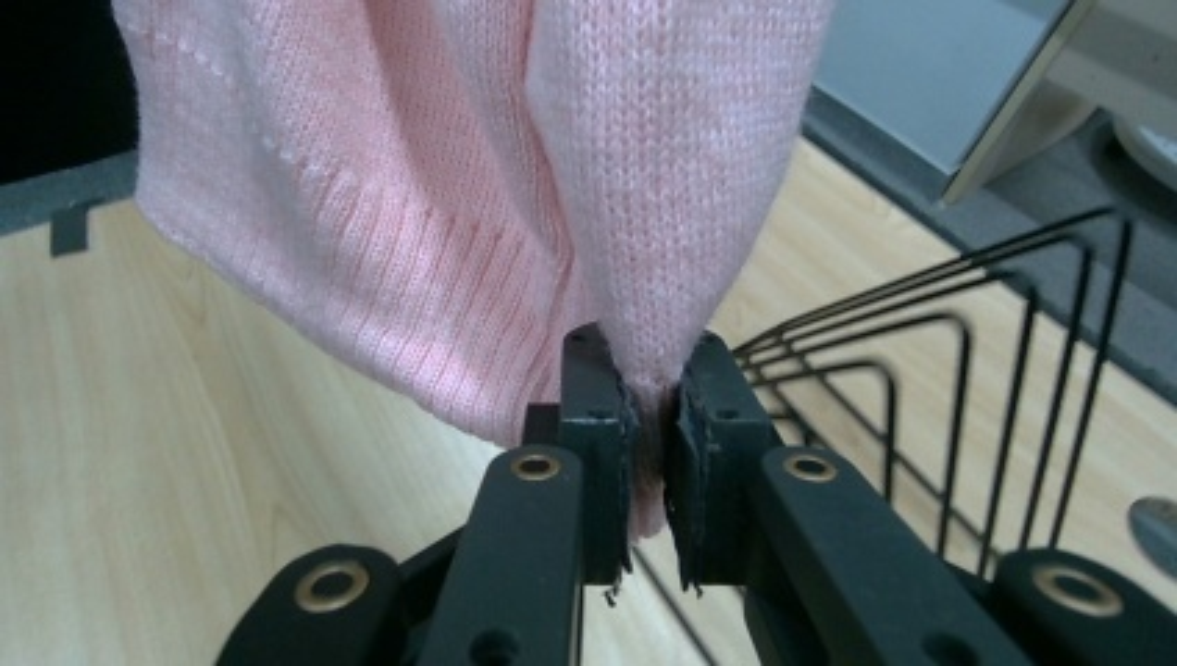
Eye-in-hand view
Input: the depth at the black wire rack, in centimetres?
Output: around 36.1 centimetres
